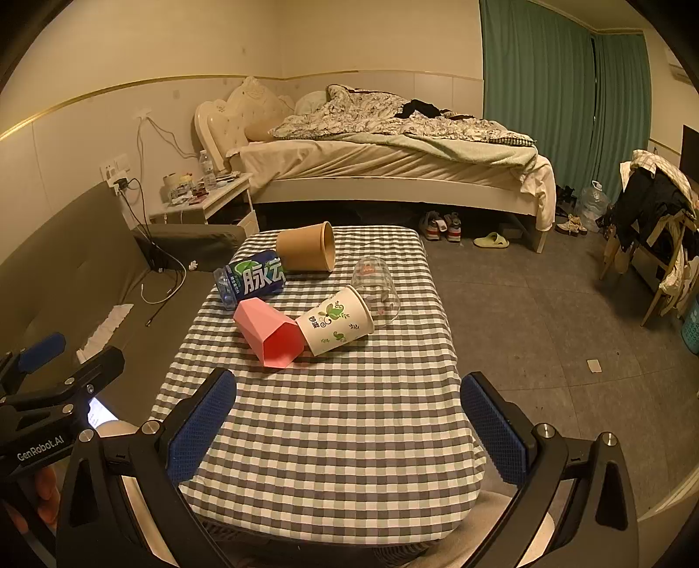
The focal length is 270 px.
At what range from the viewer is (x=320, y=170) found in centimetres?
136.1

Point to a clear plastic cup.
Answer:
(378,284)

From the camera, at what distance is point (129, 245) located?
801mm

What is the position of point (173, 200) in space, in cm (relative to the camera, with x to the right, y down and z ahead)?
(-82.9, -43.8, 102.2)

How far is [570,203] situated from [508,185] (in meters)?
1.84

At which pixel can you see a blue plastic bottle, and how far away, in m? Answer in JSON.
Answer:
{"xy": [251, 279], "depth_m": 0.394}

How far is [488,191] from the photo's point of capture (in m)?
1.25

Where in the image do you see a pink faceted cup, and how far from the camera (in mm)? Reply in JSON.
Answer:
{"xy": [271, 332], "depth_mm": 294}

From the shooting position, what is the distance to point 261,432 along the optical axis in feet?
0.85

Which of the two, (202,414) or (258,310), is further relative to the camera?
(258,310)

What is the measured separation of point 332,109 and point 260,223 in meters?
0.90

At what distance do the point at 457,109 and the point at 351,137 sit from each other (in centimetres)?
172.0

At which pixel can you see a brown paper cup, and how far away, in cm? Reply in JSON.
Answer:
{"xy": [306, 253], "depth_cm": 43.4}

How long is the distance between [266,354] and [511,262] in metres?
1.49

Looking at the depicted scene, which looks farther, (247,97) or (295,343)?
(247,97)

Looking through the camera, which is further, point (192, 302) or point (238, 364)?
point (192, 302)

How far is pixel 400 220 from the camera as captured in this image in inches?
66.07

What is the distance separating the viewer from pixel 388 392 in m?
0.29

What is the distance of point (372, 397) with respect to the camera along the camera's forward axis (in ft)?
0.95

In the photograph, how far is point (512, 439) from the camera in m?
0.06

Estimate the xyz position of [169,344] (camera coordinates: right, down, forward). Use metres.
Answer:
(-0.501, 0.142, 0.622)

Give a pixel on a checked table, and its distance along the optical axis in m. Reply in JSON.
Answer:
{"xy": [340, 437], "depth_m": 0.254}
